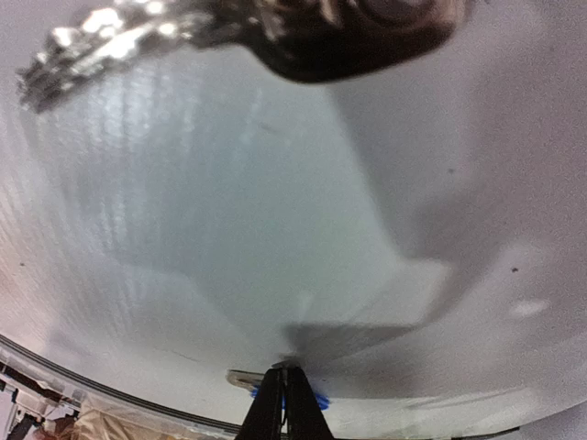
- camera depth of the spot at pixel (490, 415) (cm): 15.8
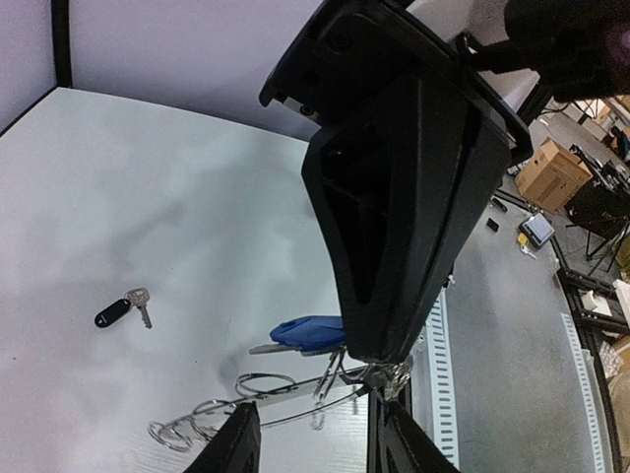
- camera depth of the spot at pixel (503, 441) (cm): 35.5
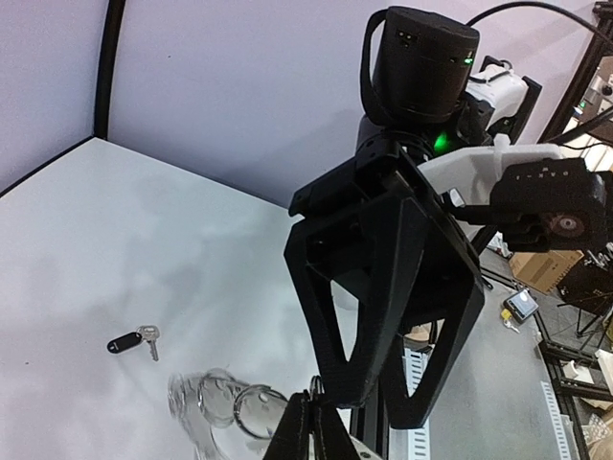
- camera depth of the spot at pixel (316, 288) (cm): 13.7
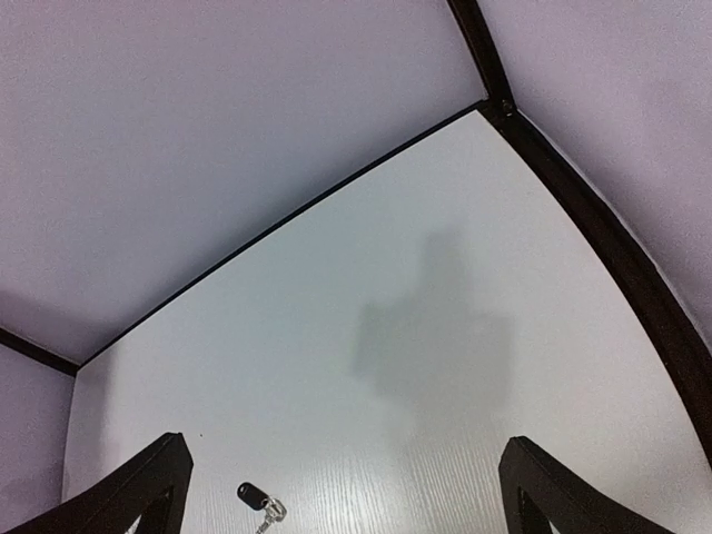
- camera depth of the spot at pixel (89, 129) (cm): 43.7
